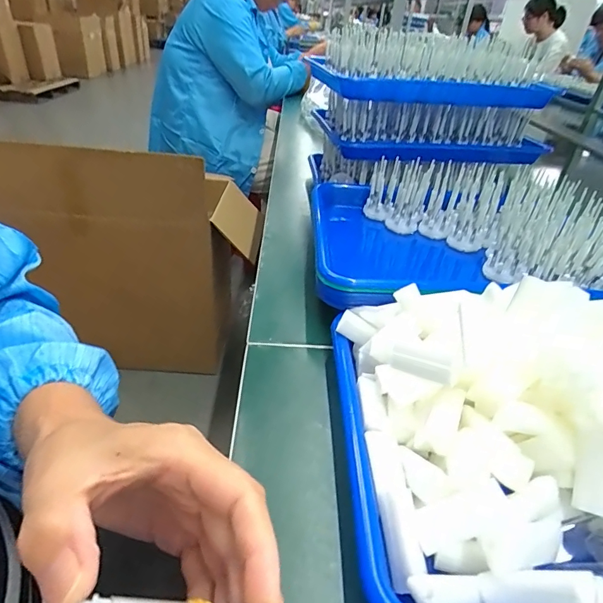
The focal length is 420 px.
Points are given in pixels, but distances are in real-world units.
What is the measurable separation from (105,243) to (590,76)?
2.44 metres

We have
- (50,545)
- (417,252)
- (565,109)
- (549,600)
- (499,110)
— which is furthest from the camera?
(565,109)

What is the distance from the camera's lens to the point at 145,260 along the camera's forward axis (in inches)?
42.89

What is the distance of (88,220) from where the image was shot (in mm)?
1056

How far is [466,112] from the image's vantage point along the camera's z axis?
1.985 feet

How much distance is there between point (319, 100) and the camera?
47.22 inches

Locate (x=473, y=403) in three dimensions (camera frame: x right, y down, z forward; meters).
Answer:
(0.108, 0.064, 0.267)

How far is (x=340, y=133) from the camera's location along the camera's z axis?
622mm

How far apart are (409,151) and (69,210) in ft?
2.79

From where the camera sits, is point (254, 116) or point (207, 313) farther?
point (254, 116)

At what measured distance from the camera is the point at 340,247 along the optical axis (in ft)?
2.03

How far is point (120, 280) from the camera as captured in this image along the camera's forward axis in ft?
3.61

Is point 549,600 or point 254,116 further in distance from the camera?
point 254,116

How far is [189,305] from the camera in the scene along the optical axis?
1.13 meters

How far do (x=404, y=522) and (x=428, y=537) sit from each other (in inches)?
0.52

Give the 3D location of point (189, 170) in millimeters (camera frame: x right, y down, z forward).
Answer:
(-256, -301, 974)

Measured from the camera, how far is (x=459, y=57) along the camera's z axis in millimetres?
645

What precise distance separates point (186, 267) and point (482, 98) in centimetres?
77.6

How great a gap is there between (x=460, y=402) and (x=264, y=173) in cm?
142.9

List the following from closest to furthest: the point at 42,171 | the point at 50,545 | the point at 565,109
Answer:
the point at 50,545 → the point at 42,171 → the point at 565,109

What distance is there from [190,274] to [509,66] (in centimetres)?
81.3

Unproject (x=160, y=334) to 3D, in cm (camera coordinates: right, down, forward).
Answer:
(-38.0, 8.7, 114.1)

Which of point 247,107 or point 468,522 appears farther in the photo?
point 247,107
